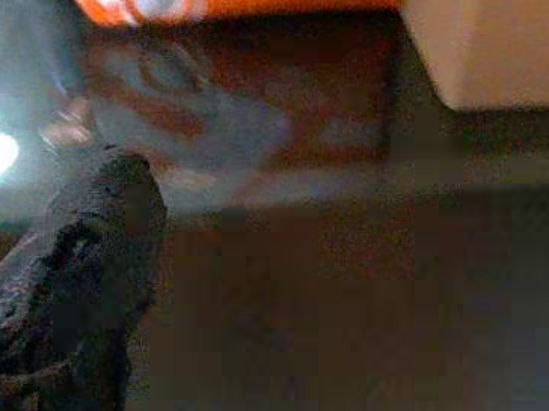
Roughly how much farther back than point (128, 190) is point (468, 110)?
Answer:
302 millimeters
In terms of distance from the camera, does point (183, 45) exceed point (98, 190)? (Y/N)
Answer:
Y
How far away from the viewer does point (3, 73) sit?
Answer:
452 millimeters
